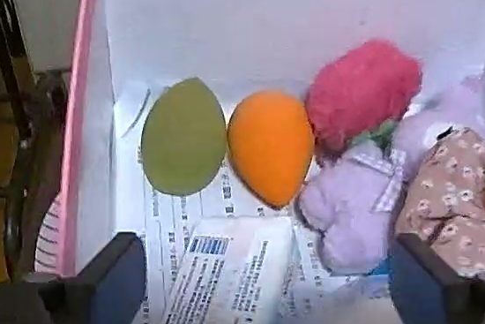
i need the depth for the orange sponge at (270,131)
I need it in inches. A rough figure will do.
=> It's roughly 12 in from the lens.
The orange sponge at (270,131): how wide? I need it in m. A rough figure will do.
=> roughly 0.04 m
